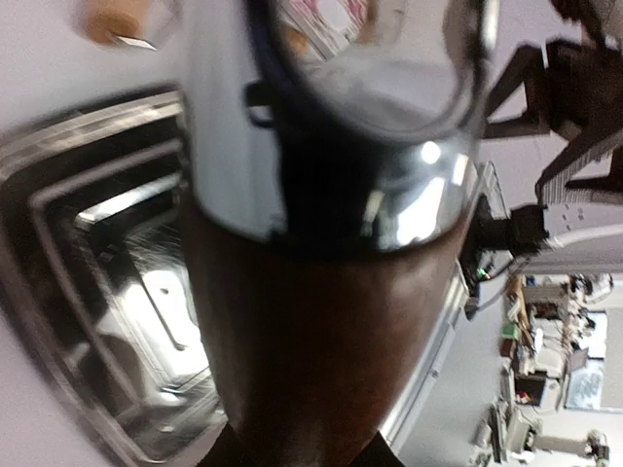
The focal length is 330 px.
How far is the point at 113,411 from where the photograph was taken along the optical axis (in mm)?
165

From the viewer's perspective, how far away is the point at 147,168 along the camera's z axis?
0.649 ft

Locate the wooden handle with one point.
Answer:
[321, 341]

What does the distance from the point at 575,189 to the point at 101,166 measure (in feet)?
0.881

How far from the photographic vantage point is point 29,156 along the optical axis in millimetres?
144

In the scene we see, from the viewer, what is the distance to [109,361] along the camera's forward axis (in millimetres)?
171

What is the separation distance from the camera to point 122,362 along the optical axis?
0.176m

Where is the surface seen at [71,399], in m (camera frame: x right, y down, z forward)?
(-0.139, 0.103, 0.147)

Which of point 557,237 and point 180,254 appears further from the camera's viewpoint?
point 557,237

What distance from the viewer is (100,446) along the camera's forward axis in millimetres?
154

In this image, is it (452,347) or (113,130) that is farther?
(452,347)

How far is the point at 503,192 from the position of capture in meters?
0.671

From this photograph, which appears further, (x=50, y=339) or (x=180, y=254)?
(x=180, y=254)

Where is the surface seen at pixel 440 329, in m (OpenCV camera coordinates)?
(0.200, 0.149, 0.441)

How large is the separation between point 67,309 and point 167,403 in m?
0.092

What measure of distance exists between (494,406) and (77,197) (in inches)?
37.79

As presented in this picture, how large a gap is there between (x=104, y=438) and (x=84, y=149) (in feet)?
0.602

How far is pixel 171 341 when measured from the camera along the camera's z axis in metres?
0.201
